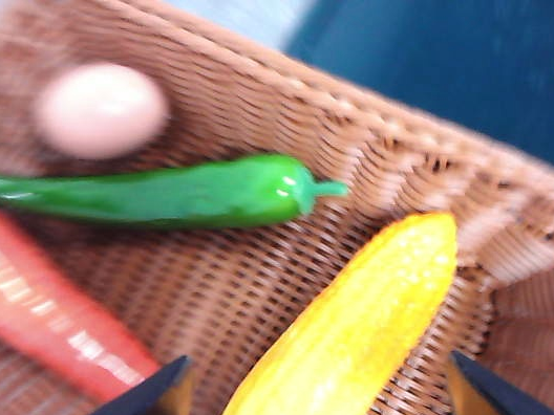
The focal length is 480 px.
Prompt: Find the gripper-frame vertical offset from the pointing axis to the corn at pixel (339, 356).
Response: 3.1 centimetres down

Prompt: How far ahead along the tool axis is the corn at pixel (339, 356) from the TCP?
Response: approx. 5.3 centimetres

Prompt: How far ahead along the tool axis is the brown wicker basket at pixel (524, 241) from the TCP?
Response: approx. 7.6 centimetres

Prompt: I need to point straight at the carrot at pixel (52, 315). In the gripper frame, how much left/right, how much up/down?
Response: 11.8 centimetres left, 2.8 centimetres down

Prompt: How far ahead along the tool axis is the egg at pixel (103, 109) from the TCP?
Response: approx. 12.7 centimetres

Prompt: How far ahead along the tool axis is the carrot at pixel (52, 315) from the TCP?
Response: approx. 8.1 centimetres

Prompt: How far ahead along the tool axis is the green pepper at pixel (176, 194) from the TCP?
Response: approx. 11.2 centimetres

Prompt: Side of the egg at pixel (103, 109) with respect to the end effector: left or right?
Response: left

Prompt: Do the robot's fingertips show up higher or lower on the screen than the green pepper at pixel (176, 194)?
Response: lower

